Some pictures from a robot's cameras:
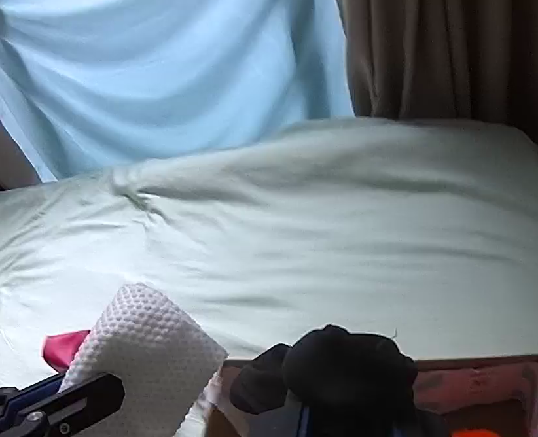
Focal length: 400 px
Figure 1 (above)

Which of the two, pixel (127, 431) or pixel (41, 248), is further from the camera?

pixel (41, 248)

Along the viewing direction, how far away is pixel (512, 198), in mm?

538

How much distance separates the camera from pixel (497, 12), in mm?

587

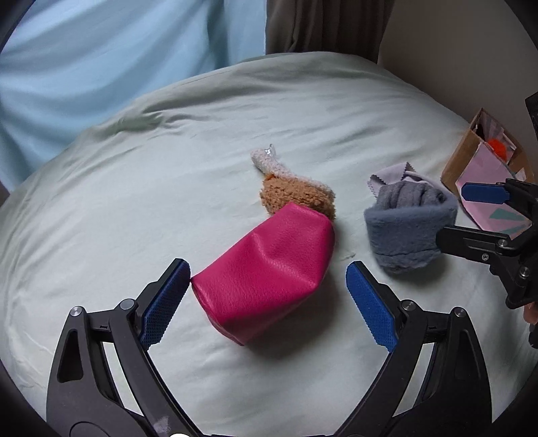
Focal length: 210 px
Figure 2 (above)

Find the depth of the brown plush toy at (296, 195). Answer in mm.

156

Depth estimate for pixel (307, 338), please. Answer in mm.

133

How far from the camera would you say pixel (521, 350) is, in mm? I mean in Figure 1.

375

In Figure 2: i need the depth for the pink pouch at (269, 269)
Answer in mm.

117

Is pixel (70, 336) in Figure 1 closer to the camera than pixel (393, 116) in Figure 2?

no

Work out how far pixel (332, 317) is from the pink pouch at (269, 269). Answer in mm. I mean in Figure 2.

76

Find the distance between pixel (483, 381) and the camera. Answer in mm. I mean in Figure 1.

307

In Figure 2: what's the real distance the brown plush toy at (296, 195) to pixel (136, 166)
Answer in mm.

240

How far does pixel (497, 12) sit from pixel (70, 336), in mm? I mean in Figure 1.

903

